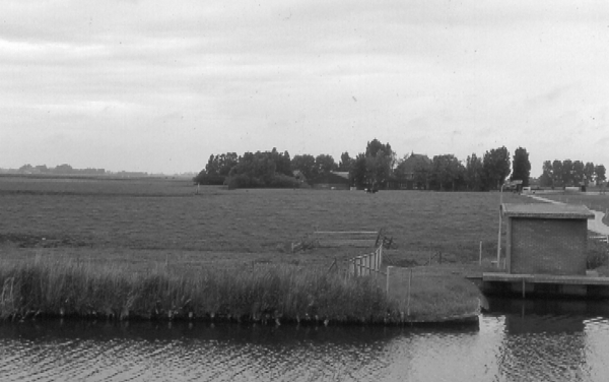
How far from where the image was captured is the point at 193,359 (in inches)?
1019

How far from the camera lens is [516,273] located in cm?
3947

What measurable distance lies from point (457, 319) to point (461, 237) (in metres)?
32.8

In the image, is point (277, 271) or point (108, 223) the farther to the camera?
point (108, 223)

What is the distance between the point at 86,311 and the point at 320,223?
4521 cm

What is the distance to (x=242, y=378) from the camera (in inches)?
942

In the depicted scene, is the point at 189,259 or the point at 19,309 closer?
the point at 19,309

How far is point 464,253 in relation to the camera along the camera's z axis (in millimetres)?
52438

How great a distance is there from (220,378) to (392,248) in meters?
31.3

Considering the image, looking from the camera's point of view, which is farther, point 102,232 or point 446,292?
point 102,232

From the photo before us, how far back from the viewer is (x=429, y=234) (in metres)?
65.6

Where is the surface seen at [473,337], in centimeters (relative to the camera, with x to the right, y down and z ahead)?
(682, 592, 2936)

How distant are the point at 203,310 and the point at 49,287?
6.70 m

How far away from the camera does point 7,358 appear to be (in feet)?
82.6

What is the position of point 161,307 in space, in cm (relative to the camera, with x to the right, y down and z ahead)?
(-613, 499, 3125)

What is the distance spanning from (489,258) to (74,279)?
2951 cm

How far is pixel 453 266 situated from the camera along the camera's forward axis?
43844mm

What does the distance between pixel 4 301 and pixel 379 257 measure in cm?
2086

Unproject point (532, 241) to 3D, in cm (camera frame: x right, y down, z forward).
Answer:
(1241, 274, 3959)

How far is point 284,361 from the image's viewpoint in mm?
25938

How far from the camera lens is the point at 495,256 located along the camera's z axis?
170 ft

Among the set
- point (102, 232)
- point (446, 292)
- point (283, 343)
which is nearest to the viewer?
point (283, 343)

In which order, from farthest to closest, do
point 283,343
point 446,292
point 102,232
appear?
point 102,232 → point 446,292 → point 283,343
